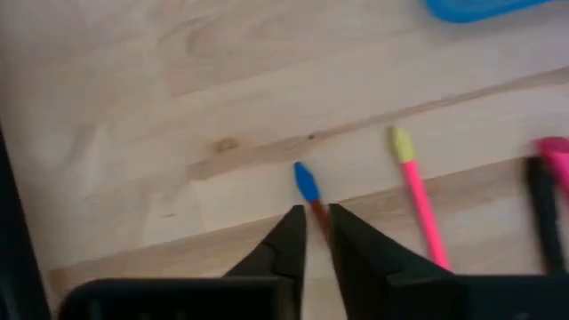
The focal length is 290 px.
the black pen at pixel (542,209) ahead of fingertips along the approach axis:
59 millimeters
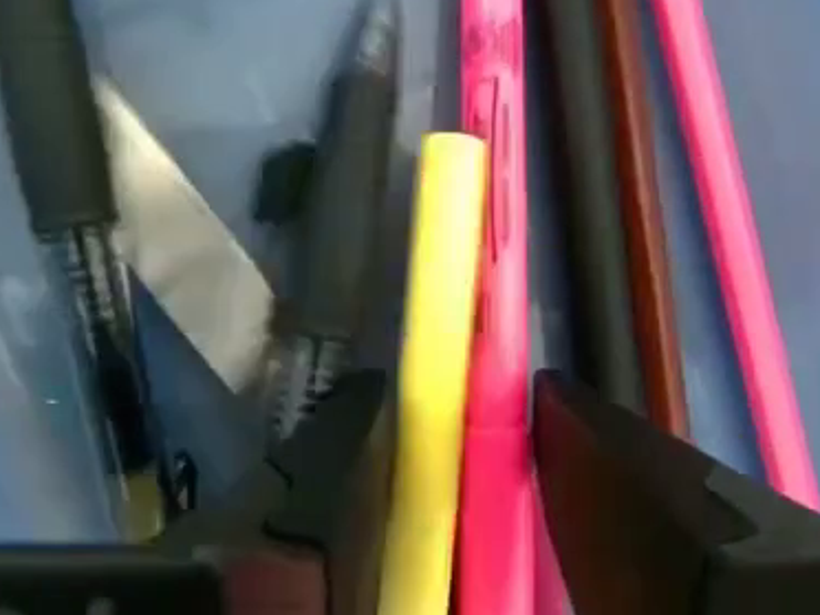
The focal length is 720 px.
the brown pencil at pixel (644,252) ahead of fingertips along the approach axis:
6 millimeters
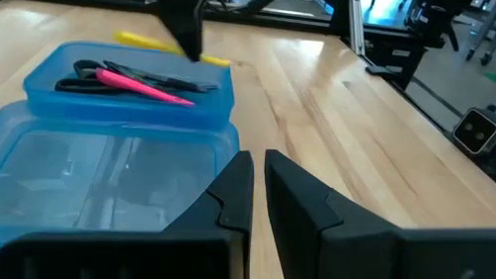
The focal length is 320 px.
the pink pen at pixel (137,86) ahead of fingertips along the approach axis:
256 millimeters
